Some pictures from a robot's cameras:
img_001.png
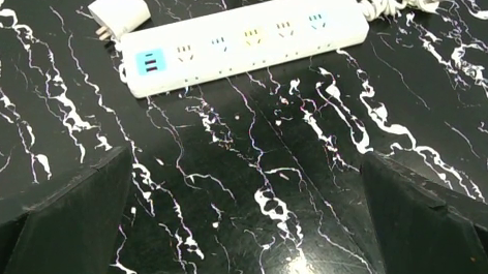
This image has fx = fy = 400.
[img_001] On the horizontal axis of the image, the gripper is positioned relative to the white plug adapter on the right.
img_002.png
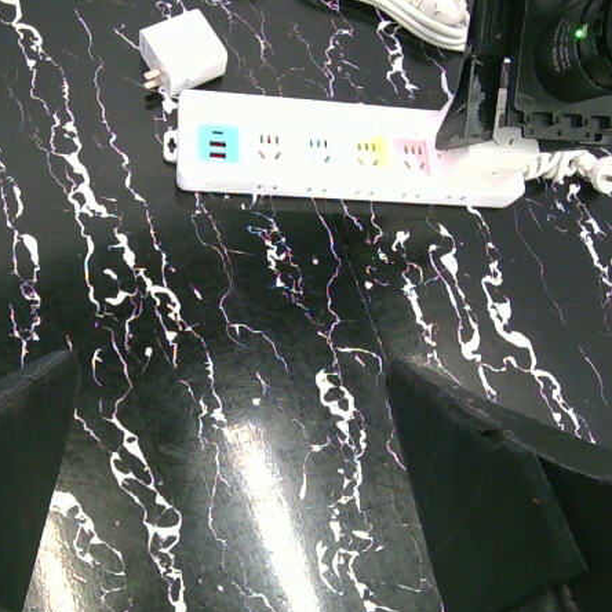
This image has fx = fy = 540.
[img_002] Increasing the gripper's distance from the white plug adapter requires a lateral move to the right.
